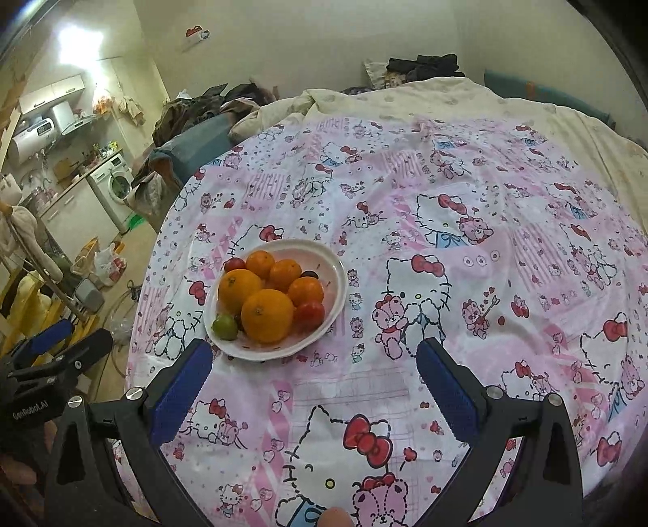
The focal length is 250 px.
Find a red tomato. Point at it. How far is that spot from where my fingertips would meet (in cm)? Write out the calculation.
Where the fingertips would meet: pixel (316, 339), depth ≈ 12.9 cm
Red tomato: pixel (309, 315), depth ≈ 26.9 cm
Ahead = object depth - fingertip depth = 26.9 - 12.9 = 14.0 cm
Right of the fingertips ≈ -0.7 cm
Down from the fingertips ≈ 1.3 cm
Straight-line distance = sqrt(ahead^2 + right^2 + down^2) = sqrt(14.0^2 + (-0.7)^2 + 1.3^2) = 14.1 cm
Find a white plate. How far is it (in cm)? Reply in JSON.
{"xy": [314, 257], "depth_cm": 35.9}
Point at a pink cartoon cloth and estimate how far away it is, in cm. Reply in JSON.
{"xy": [471, 235], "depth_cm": 31.0}
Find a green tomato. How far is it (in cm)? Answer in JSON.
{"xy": [226, 328], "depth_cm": 28.1}
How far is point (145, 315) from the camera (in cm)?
39.1
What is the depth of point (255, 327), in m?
0.264
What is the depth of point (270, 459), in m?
0.187
